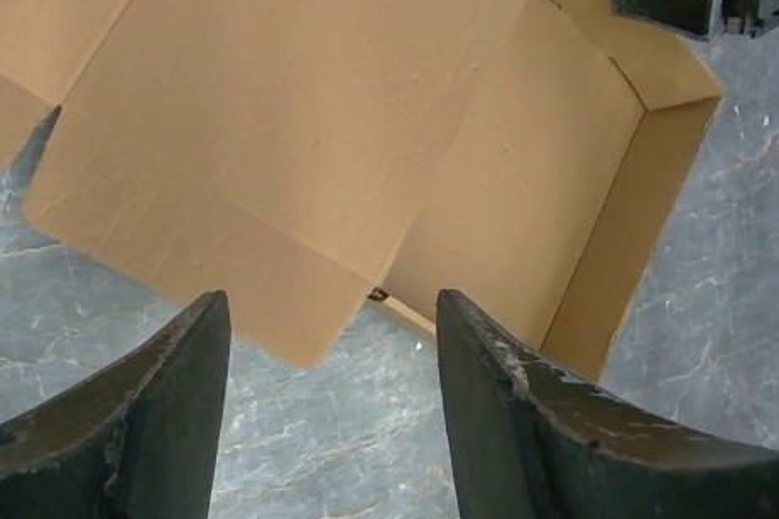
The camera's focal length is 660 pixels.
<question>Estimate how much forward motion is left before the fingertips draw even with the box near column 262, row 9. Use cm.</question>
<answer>19.0 centimeters</answer>
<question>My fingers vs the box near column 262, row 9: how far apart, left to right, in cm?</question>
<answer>left 3.0 centimeters</answer>
